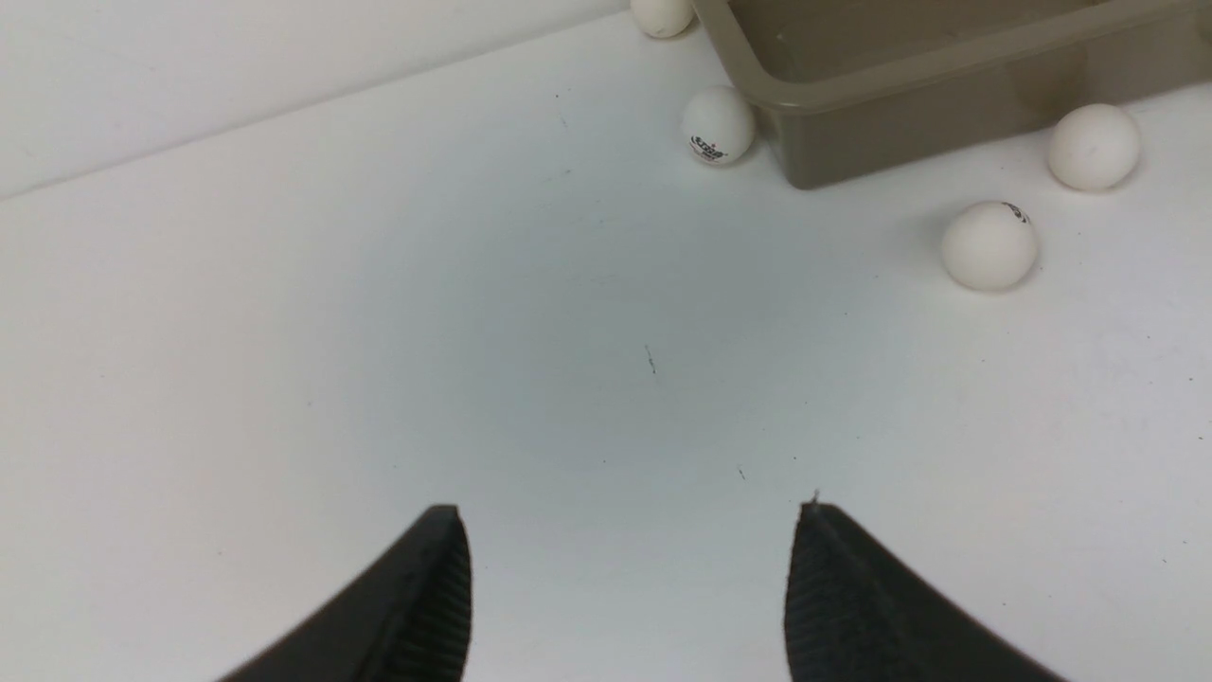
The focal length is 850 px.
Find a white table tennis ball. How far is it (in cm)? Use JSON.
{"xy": [1096, 138], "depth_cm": 39.7}
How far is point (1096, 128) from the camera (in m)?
0.40
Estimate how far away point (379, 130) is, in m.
0.52
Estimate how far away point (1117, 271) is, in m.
0.40
